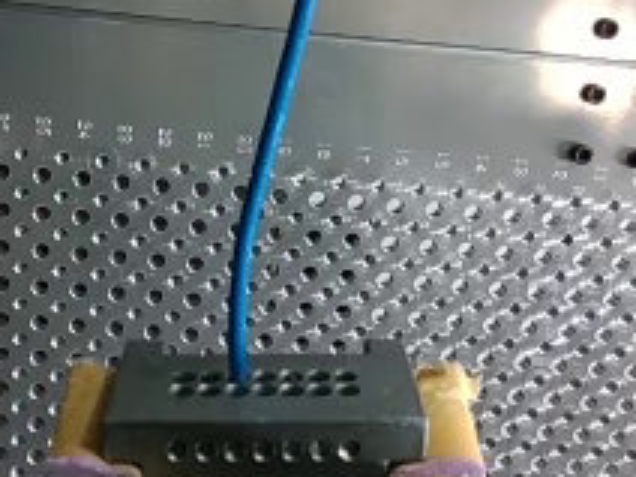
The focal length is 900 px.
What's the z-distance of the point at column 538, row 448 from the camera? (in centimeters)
about 51.1 cm

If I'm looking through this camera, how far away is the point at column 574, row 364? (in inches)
about 19.6 in

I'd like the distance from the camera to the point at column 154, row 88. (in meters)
about 0.439 m

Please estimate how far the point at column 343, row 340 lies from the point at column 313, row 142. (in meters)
about 0.109 m

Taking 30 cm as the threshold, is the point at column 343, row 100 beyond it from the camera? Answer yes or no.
yes

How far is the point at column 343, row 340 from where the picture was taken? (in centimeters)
about 48.4 cm

